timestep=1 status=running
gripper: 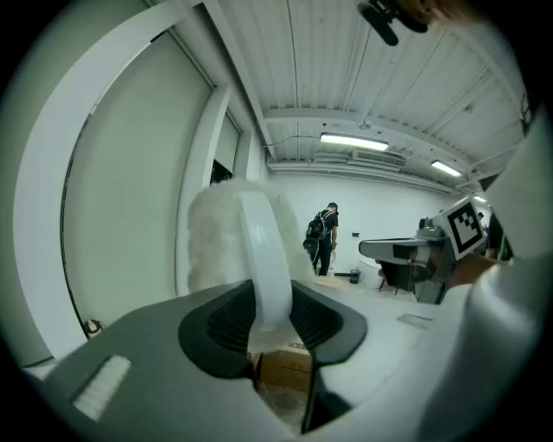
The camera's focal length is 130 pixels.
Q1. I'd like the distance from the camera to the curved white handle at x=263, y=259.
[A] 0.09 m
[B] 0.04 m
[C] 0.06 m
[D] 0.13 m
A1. A

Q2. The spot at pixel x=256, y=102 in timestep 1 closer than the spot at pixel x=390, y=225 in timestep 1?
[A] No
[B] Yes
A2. B

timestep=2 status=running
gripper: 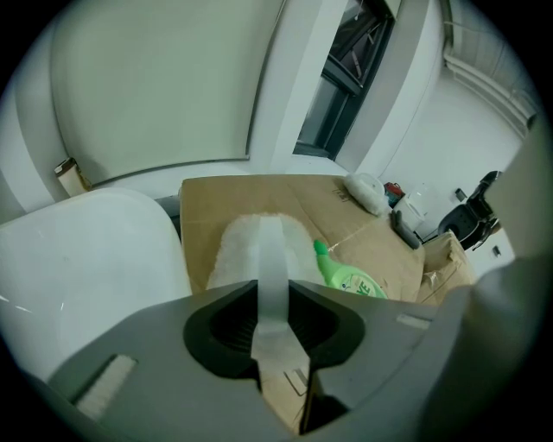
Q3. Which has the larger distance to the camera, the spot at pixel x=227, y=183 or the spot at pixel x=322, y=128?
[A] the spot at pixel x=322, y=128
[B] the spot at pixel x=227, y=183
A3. A

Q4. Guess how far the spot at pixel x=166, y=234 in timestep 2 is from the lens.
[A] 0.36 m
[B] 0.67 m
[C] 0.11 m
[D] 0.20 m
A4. D

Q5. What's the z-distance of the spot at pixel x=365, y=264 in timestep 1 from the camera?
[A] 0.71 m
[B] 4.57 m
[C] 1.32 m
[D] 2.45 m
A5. D

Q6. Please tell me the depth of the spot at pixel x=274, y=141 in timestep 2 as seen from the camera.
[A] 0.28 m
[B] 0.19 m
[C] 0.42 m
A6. C

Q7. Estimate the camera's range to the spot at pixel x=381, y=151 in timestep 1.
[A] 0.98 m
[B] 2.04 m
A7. B

